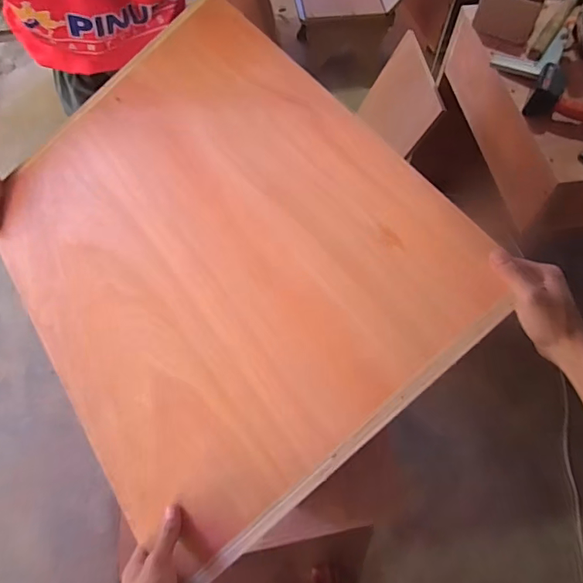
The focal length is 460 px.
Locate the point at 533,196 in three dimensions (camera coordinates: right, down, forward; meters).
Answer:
(0.557, -0.221, 1.012)

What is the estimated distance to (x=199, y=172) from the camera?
0.682 metres

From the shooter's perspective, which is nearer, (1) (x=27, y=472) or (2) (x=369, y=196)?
(2) (x=369, y=196)

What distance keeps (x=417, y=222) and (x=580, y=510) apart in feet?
4.179

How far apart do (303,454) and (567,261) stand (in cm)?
167.5

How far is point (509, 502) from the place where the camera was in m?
1.411

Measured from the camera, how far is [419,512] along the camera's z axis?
1409 millimetres

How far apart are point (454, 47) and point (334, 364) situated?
114.8cm

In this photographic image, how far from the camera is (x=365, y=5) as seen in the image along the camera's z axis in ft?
6.386

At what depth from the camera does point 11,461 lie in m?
1.575

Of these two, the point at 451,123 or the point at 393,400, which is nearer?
the point at 393,400

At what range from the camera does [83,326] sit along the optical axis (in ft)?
2.295

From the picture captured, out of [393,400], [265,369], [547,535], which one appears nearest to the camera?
[393,400]

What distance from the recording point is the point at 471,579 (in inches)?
53.64

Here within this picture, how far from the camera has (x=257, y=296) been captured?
2.041 feet

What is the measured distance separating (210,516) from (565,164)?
93.0 centimetres

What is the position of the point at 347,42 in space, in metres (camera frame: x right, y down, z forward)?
(0.277, -1.233, 2.098)

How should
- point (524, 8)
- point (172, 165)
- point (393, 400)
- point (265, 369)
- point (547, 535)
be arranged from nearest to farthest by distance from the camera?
point (393, 400) → point (265, 369) → point (172, 165) → point (524, 8) → point (547, 535)

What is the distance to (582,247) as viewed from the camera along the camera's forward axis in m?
1.784

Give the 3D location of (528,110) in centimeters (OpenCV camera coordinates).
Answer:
(54.3, -41.4, 97.8)

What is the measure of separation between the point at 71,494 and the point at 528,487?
135.6cm

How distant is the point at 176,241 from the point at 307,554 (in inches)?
40.60
